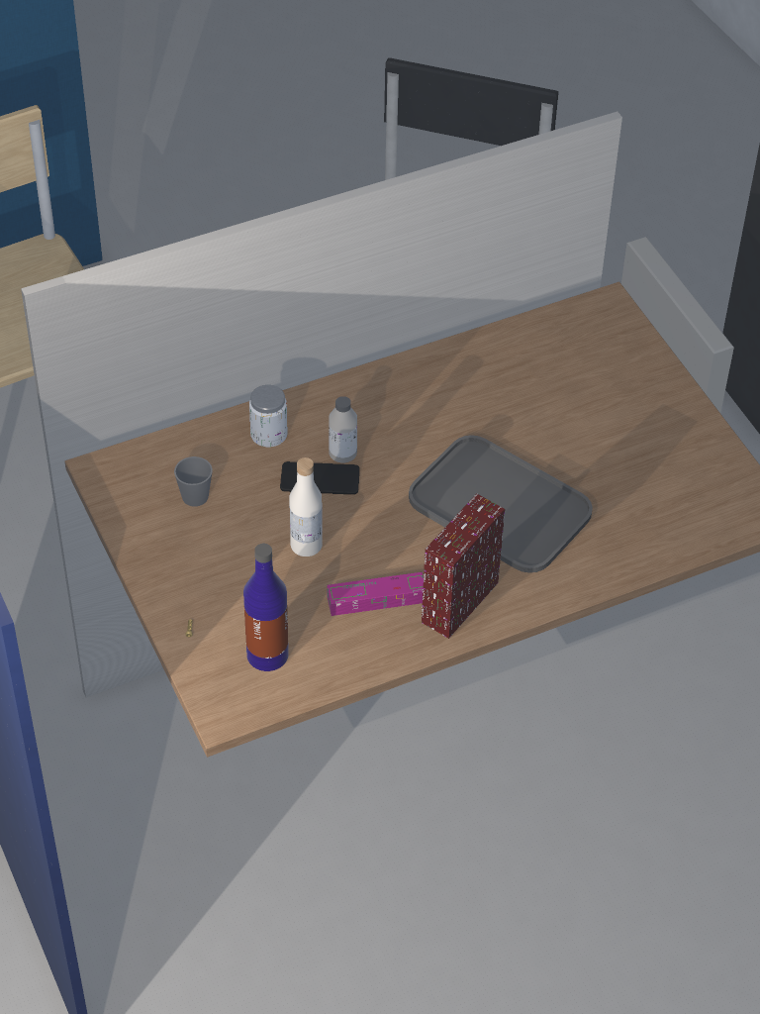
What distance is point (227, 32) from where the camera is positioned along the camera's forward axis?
6.544 metres

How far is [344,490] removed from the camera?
4149 millimetres

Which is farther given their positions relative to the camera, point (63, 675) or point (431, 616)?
point (63, 675)

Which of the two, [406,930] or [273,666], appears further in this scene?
[406,930]

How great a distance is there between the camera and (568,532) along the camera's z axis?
13.443 feet

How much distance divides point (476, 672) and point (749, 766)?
0.661 metres

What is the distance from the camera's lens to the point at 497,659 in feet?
16.491

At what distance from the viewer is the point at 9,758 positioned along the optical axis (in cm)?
382.9

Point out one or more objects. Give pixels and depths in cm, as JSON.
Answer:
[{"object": "box", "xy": [375, 593], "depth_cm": 395.0}]

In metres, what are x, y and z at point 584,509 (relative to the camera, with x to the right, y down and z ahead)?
(0.394, 0.005, 4.135)

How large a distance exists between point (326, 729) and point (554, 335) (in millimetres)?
1087

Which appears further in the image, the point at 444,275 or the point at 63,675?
the point at 63,675

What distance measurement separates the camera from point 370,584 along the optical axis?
13.002 ft

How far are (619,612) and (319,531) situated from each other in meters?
1.320

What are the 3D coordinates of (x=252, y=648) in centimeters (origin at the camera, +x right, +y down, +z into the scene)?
(-22.8, 25.3, 383.9)

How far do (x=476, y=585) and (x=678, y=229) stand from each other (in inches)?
93.28

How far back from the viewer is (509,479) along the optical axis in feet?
13.718

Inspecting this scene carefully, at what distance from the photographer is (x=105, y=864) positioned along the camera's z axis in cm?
465.3
